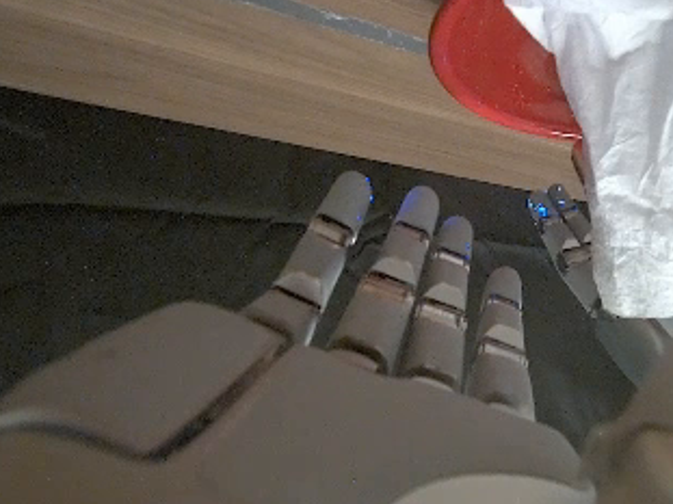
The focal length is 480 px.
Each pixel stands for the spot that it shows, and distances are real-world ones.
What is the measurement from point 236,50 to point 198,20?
0.107 ft

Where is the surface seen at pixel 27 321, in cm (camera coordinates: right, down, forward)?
(-26.0, 5.9, 51.7)

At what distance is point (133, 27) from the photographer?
13.95 inches

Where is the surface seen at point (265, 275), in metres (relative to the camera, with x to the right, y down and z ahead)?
(-0.066, 0.024, 0.535)

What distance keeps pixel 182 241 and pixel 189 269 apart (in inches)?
1.03

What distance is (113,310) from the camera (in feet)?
1.713

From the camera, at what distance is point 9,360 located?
20.26 inches

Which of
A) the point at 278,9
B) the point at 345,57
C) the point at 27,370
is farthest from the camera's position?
the point at 27,370

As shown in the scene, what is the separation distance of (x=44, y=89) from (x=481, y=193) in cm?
42.9

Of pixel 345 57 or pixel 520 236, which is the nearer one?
pixel 345 57

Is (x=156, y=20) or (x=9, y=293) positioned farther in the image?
(x=9, y=293)

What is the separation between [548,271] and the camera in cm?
57.7

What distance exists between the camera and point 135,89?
0.468 m

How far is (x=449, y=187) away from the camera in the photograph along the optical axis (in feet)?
1.876

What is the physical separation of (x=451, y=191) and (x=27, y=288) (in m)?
0.417

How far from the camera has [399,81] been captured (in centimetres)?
35.2

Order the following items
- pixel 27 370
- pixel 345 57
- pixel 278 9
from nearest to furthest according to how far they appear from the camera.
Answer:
pixel 278 9 → pixel 345 57 → pixel 27 370

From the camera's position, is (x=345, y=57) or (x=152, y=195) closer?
(x=345, y=57)

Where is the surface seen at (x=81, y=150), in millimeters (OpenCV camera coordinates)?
(-222, -85, 530)

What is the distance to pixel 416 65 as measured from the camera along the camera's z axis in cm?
32.6

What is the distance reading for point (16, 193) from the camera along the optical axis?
0.524m

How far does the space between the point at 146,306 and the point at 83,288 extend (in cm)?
5.2

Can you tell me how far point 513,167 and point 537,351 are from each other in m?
0.221
